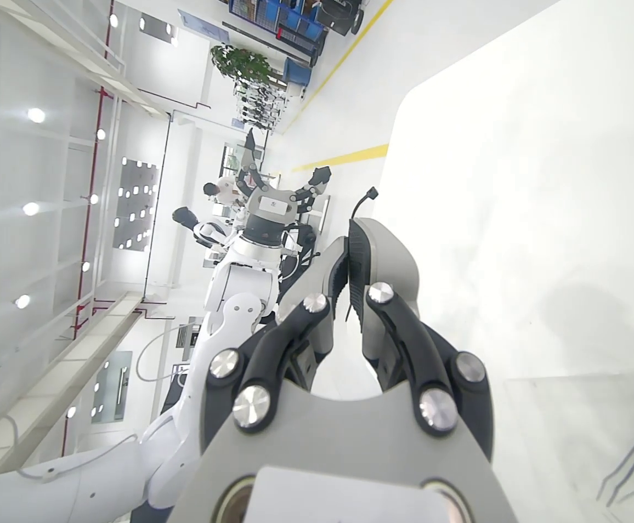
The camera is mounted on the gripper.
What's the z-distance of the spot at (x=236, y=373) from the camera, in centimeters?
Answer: 7.4 cm
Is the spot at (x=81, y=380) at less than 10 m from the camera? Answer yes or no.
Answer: yes
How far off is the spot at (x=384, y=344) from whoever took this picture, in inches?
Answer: 3.4 in
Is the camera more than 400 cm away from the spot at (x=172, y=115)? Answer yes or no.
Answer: yes
